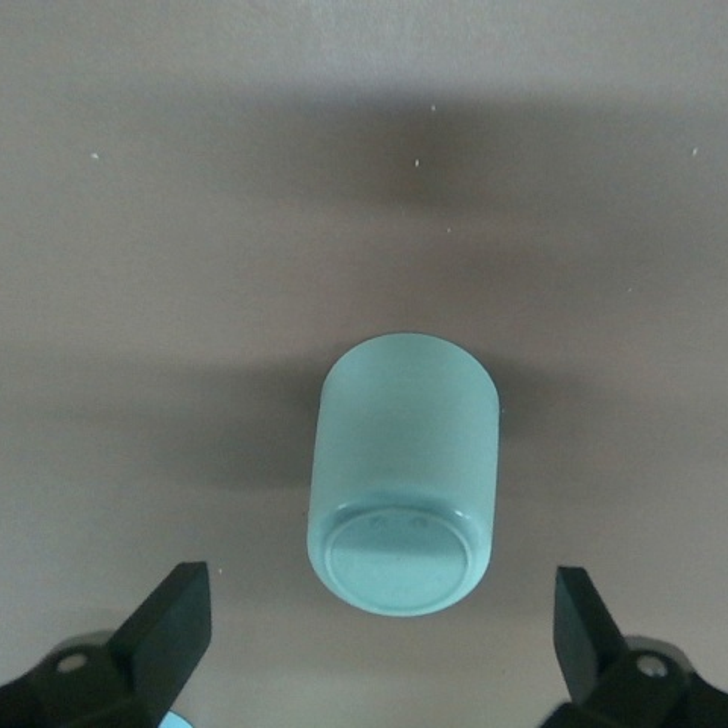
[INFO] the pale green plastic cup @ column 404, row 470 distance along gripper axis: 14 mm
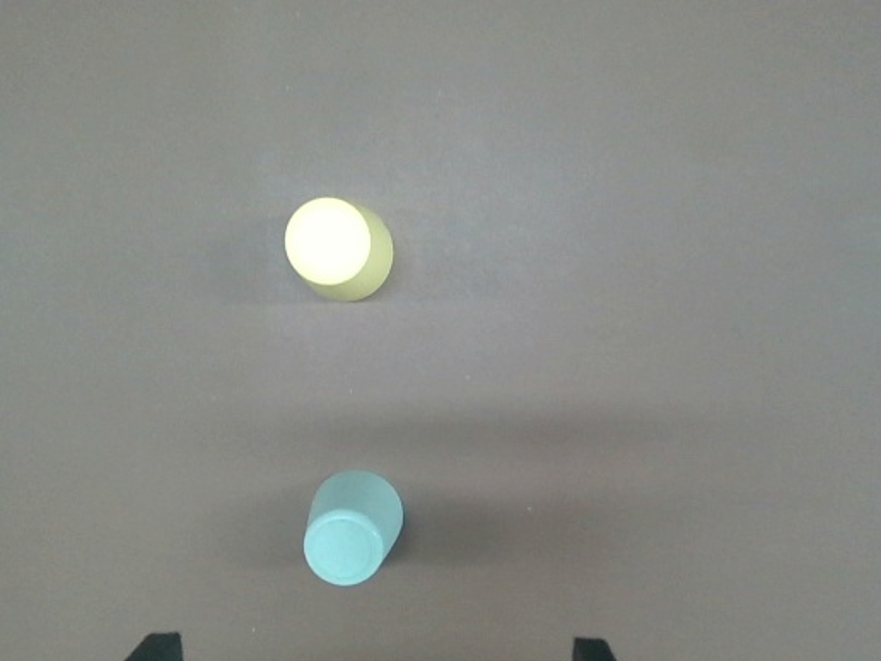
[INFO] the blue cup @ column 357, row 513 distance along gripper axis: 298 mm
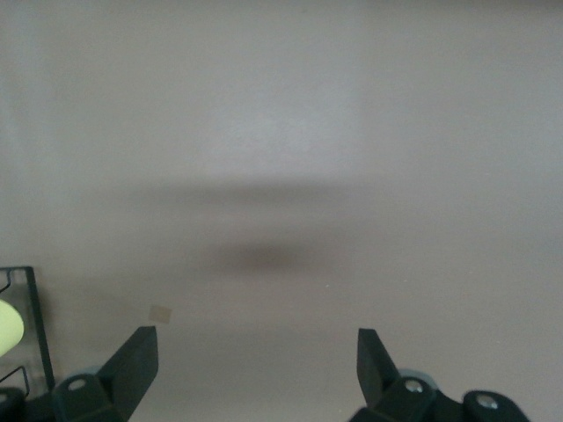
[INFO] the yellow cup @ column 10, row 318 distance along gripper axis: 220 mm
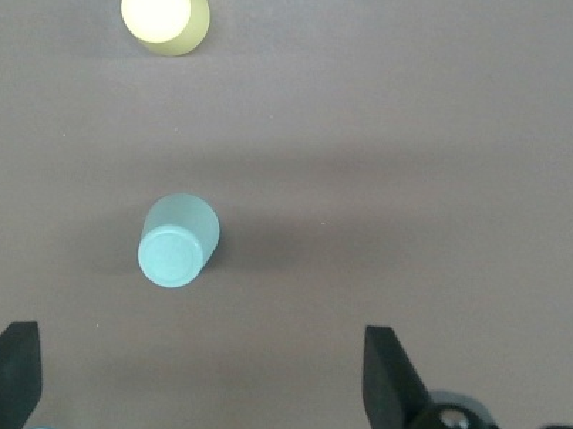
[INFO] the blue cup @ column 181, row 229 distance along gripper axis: 306 mm
